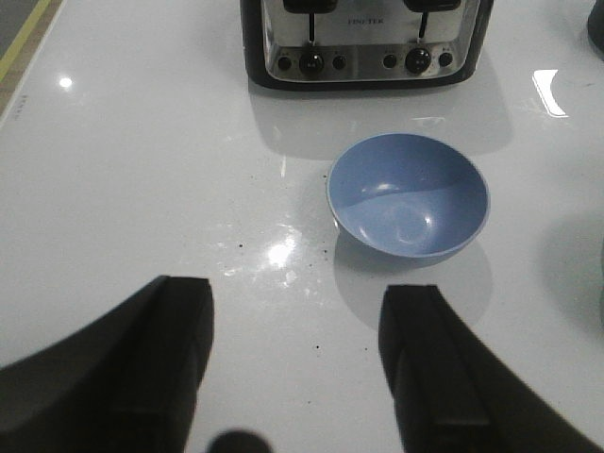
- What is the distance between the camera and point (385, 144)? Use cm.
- I'd say 43.5 cm.
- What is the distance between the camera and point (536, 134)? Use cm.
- I'd say 50.0 cm.
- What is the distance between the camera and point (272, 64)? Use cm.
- I'd say 51.3 cm.
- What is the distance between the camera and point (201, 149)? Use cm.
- I'd say 50.4 cm.
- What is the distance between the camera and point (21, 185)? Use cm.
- I'd say 47.9 cm.
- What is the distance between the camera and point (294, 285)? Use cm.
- I'd say 40.2 cm.
